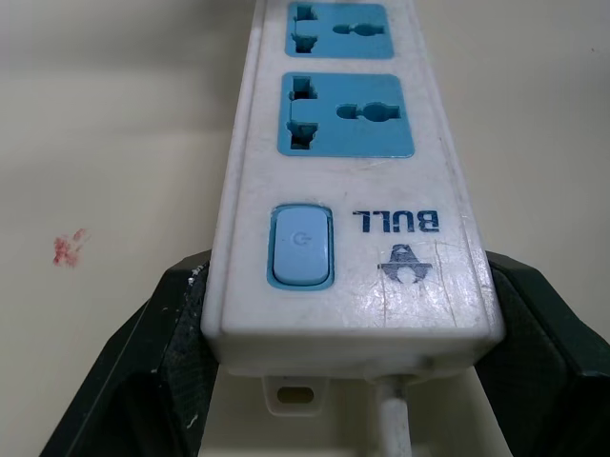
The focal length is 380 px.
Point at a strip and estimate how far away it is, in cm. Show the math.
Location: (349, 190)
Opposite edges: (226, 172), (470, 209)
Span in pixels = √((470 - 226)² + (209 - 172)²) = 247 px
Actual span ≈ 5.5 cm
Depth = focal length × actual span / span in pixels = 380 × 5.5 / 247 = 8.5 cm
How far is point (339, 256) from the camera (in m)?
0.07
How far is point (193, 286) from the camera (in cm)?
7.1
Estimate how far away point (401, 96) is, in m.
0.10
